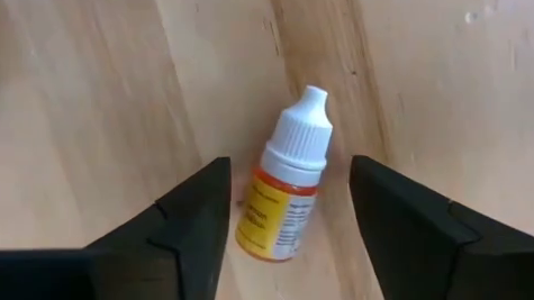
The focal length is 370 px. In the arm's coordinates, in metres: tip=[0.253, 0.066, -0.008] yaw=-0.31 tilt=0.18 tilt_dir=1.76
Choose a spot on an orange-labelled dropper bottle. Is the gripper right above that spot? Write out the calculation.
Orange-labelled dropper bottle: pixel (287, 180)
Where the gripper would land: (299, 175)
Offset right in the picture ≈ -0.003 m
Offset up in the picture ≈ 0.003 m
Picture right, in the arm's axes = (cos(yaw), sin(yaw)) = (cos(-0.31), sin(-0.31)) = (0.952, -0.305)
Picture up, in the arm's axes = (-sin(yaw), cos(yaw)) = (0.305, 0.952)
Move = offset right × picture right + offset up × picture up = -0.003 × (0.952, -0.305) + 0.003 × (0.305, 0.952) = (-0.002, 0.004) m
Target = tip + move = (0.253, 0.066) + (-0.002, 0.004) = (0.251, 0.070) m
Distance to move = √((-0.002)² + 0.004²) = 0.004 m
Lined up (within 0.02 m)? 0.004 < 0.02, so yes
